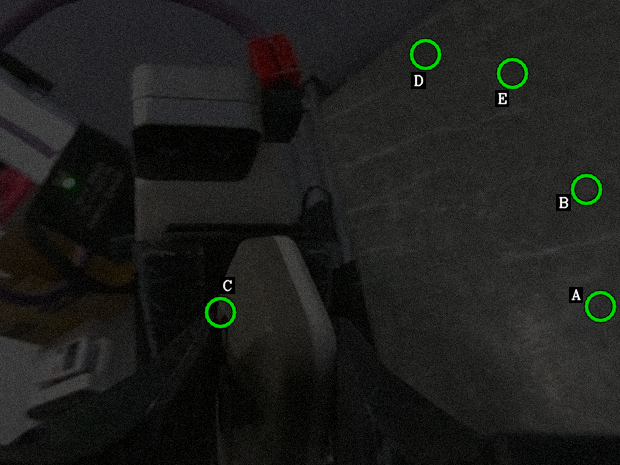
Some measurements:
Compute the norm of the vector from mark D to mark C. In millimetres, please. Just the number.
498

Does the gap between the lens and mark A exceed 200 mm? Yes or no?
Yes.

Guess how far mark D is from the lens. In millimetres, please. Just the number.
579

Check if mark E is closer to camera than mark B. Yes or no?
No.

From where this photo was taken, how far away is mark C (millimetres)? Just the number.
142

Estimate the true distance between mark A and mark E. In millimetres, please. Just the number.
225

